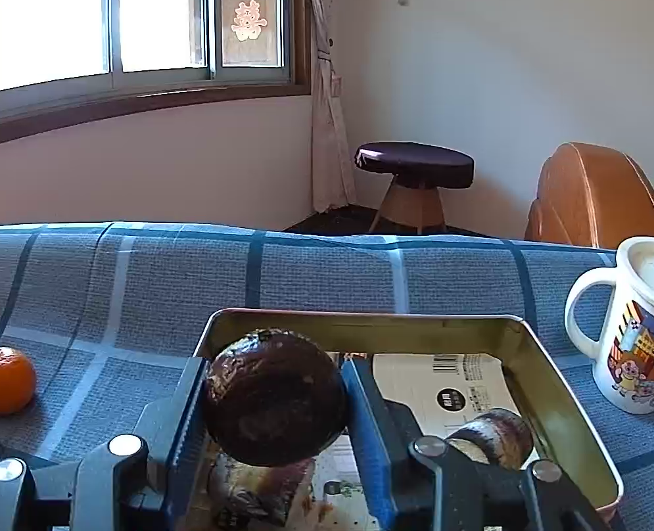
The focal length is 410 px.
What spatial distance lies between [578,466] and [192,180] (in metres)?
1.64

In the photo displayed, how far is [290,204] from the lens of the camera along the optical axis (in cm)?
225.9

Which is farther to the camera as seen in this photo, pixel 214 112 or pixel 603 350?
pixel 214 112

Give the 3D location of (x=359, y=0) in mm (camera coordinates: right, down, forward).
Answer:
(253, -1612, 2086)

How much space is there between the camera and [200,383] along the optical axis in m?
0.10

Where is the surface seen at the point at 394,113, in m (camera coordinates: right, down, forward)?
(0.428, -0.913, 2.308)

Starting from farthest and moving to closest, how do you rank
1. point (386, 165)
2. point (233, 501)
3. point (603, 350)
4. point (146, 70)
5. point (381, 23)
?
point (381, 23), point (386, 165), point (146, 70), point (603, 350), point (233, 501)

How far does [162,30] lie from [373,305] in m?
1.58

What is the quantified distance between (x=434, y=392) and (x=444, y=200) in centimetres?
229.5

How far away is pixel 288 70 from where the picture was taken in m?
2.03

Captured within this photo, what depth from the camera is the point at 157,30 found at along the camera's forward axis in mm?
1309

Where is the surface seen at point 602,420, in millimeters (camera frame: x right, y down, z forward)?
(195, 104, 217)

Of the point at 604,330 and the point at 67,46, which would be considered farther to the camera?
the point at 67,46

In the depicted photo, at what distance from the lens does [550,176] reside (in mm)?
1508

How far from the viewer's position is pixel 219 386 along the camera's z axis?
98 millimetres

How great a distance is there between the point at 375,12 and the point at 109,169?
1.82m

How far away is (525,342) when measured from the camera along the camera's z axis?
237 millimetres

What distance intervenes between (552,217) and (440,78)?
1144 mm

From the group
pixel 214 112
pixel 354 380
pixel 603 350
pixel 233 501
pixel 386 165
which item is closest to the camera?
pixel 354 380

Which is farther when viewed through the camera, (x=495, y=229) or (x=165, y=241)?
(x=495, y=229)

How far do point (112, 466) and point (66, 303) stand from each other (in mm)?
261

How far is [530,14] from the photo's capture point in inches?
67.28

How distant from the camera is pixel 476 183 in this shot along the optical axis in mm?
2263
